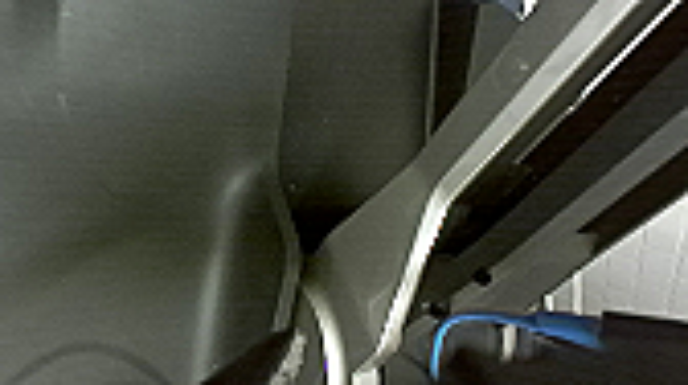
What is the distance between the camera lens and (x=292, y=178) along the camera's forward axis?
303 mm

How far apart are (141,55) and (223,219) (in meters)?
0.10

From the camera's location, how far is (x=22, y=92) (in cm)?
17.3

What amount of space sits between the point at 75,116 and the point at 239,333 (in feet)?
0.50

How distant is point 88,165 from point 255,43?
12.3cm

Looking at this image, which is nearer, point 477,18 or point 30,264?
point 30,264

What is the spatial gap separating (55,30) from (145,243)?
11.6cm

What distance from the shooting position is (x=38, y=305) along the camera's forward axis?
0.613 ft

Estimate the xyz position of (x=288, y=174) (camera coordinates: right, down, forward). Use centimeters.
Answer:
(-4.1, -2.3, 29.9)

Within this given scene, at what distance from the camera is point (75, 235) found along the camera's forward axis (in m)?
0.19

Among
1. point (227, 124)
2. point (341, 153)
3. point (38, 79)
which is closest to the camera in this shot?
point (38, 79)

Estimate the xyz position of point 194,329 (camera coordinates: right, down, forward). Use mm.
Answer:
(-93, 82, 235)

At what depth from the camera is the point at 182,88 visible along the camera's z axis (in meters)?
0.21

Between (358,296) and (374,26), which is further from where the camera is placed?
(374,26)

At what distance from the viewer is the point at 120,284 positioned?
0.21 m

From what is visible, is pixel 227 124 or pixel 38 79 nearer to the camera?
pixel 38 79

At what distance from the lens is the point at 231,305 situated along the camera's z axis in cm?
23.6

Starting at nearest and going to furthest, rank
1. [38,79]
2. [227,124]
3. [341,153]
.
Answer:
[38,79] < [227,124] < [341,153]

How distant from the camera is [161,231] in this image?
0.22 metres

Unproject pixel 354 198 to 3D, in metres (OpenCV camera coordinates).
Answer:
(0.014, -0.004, 0.345)

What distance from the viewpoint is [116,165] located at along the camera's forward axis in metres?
0.20

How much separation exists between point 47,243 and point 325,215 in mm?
198

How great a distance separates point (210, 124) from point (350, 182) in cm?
14.6
